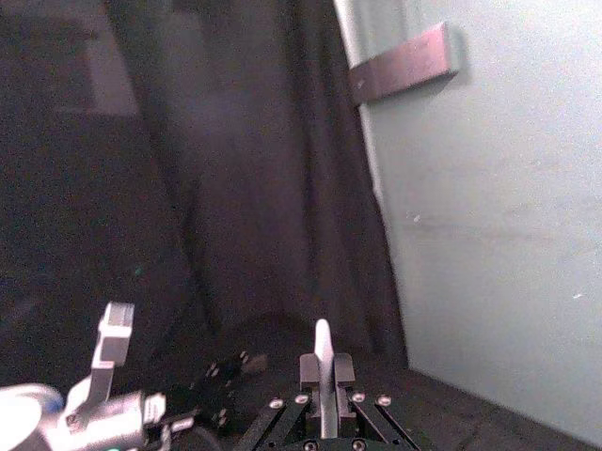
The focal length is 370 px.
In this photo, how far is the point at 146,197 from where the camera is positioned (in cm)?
78.1

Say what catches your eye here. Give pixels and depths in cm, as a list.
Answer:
- handle (323, 363): 15.2 cm

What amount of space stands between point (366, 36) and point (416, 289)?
24.40 inches

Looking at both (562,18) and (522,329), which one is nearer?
(562,18)

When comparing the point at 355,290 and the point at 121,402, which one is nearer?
the point at 121,402

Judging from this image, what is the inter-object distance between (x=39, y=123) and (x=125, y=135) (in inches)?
5.75

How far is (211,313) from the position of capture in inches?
35.09

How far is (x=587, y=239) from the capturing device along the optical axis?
2.006 ft

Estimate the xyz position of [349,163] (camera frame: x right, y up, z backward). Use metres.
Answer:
(0.120, 0.153, -0.914)

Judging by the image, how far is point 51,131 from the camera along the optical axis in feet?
2.257

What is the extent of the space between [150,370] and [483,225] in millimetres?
764

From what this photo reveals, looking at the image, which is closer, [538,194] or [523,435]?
[523,435]

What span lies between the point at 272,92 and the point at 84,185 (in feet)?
1.475

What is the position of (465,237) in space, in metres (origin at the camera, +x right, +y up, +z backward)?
(0.351, -0.024, -0.789)

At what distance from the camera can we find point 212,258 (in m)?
0.874

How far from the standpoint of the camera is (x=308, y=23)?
0.854 metres

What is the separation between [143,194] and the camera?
0.777 meters

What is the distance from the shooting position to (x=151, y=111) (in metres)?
0.765
